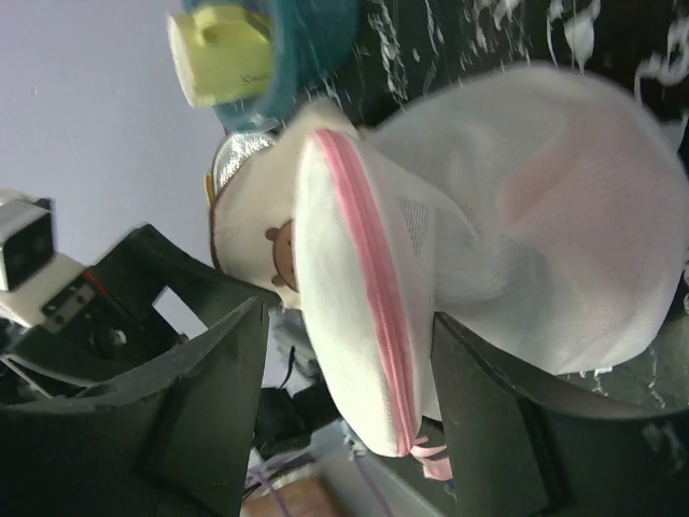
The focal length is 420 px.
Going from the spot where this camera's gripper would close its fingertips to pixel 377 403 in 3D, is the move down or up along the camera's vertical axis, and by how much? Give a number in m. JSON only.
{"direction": "down", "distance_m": 0.029}

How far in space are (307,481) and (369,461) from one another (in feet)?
1.196

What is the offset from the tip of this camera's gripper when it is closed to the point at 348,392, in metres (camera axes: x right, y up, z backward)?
(0.002, -0.030, -0.011)

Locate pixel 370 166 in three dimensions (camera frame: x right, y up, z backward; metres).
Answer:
(0.007, 0.032, -0.138)

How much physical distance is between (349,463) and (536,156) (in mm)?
668

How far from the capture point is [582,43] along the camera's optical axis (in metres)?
0.198

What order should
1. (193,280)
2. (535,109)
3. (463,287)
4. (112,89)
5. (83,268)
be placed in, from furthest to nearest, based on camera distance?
(112,89) → (193,280) → (83,268) → (535,109) → (463,287)

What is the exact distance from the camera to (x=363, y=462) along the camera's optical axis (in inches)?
25.36

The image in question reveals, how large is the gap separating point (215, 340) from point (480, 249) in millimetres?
100

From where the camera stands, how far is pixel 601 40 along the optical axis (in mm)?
191

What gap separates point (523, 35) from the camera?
22.2cm

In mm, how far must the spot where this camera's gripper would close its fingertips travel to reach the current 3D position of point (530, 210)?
81

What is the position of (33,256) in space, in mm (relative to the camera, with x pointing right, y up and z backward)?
(-192, 4, -254)

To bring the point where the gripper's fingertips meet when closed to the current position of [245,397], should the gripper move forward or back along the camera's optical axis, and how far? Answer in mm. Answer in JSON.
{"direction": "back", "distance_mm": 29}

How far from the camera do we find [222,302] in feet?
1.074

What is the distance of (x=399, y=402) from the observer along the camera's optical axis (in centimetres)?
14.0

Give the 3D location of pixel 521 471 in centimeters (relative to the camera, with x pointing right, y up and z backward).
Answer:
(2.8, -3.4, -6.9)

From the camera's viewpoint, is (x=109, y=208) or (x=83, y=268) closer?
(x=83, y=268)

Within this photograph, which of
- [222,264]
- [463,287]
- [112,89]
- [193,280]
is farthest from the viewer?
[112,89]

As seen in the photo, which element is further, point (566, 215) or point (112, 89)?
point (112, 89)

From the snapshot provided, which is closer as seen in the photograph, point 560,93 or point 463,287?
point 463,287

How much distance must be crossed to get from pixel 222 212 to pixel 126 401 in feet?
0.997

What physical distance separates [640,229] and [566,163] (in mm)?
36

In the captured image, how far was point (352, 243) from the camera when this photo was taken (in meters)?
0.134

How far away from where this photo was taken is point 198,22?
361 millimetres

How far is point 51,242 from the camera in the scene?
266 mm

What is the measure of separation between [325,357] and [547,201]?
0.104 metres
